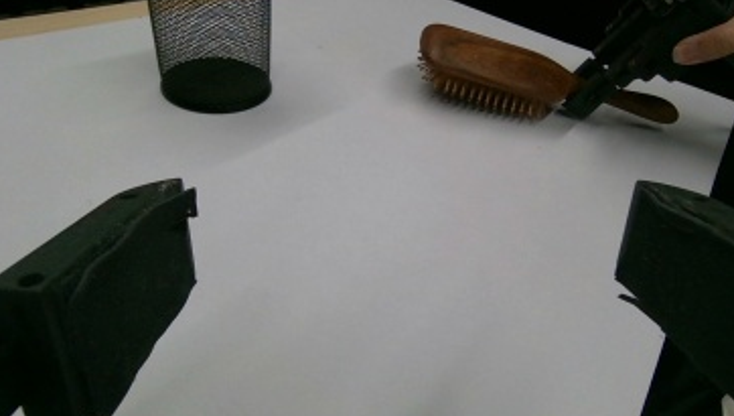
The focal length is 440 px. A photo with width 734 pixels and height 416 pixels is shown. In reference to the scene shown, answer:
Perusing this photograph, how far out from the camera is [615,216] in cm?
29.6

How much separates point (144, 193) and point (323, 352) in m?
0.132

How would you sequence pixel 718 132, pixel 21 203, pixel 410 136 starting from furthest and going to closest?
pixel 718 132 → pixel 410 136 → pixel 21 203

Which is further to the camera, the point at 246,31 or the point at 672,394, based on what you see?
the point at 246,31

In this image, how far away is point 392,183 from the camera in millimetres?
288

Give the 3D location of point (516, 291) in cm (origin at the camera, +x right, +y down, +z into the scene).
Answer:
(8.0, 4.4, 23.4)

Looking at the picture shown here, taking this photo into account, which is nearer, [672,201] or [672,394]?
[672,201]

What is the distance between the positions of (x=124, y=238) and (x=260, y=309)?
0.469 feet

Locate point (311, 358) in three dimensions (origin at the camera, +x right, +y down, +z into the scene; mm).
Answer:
(-24, 64, 191)

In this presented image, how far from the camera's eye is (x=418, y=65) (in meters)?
0.434

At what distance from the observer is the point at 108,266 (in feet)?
0.213

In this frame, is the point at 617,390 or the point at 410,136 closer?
the point at 617,390

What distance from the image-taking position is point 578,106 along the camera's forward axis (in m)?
0.376

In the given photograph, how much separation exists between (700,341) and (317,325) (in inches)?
6.07

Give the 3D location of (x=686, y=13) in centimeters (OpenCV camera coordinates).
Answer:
(22.4, -13.6, 29.6)

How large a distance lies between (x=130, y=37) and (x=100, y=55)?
0.042m

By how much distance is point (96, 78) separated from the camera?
33.4cm

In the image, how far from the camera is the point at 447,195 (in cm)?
28.7

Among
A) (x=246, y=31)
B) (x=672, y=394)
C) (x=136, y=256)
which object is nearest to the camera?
(x=136, y=256)

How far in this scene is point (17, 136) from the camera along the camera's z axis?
27.1cm

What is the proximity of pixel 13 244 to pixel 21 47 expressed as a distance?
0.754 ft

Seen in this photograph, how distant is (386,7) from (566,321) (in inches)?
18.44

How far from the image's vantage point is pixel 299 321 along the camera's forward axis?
0.203m
